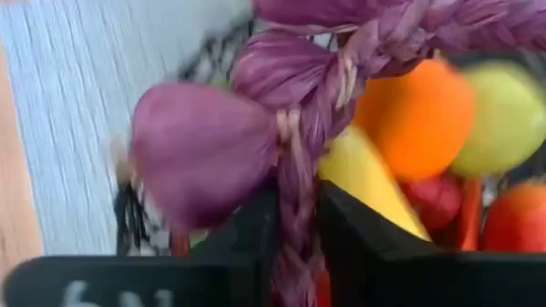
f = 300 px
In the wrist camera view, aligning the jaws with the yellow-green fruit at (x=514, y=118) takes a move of 13.9 cm right and 0.8 cm up.
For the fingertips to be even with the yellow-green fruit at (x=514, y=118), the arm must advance 7.4 cm.
